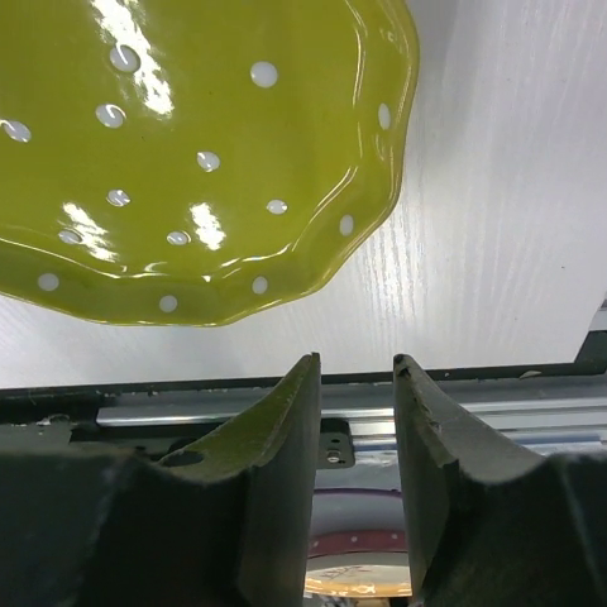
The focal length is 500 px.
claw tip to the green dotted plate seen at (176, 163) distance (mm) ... 89
